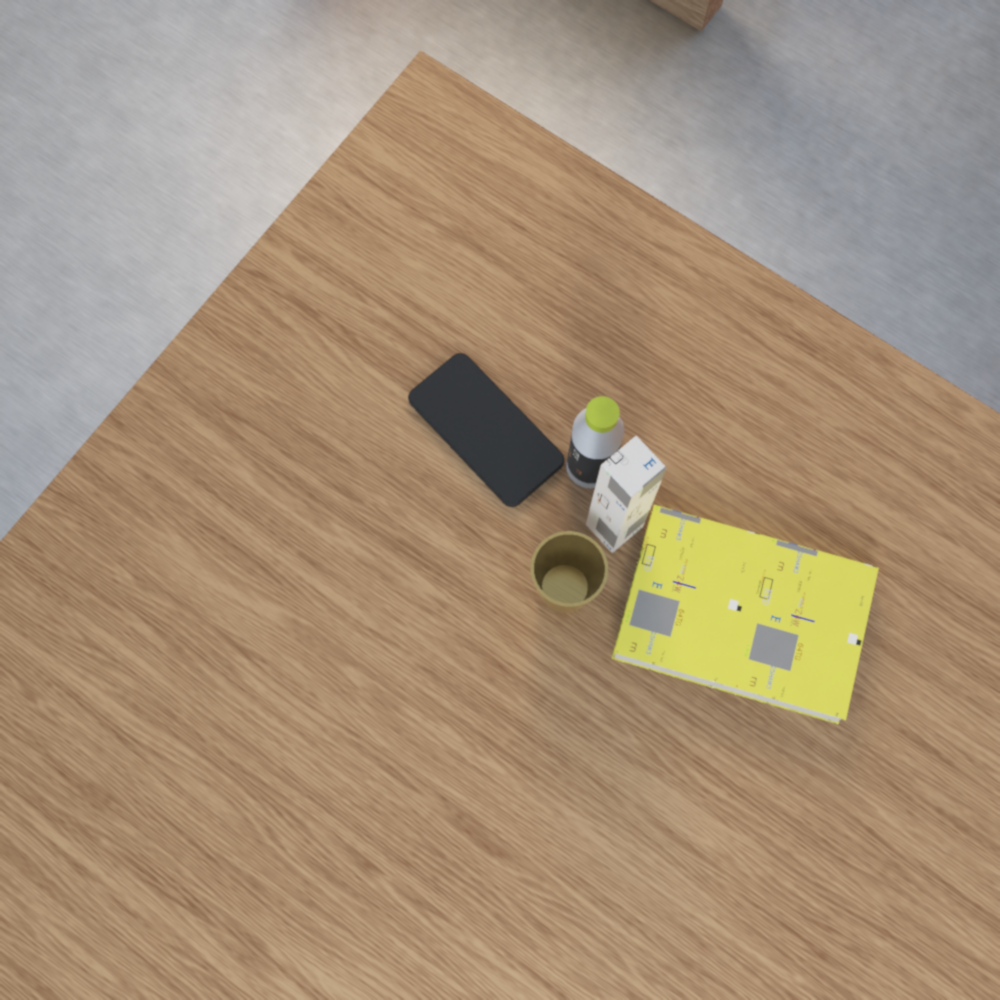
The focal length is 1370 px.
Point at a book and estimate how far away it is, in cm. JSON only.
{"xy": [747, 614], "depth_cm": 129.0}
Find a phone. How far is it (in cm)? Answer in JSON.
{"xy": [486, 429], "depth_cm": 136.3}
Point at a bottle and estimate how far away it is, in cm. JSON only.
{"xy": [594, 440], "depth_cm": 124.2}
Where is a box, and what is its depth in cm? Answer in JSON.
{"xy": [624, 493], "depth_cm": 116.9}
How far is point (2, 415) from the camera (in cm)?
227.8
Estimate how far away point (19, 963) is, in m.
1.22
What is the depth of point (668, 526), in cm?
131.5
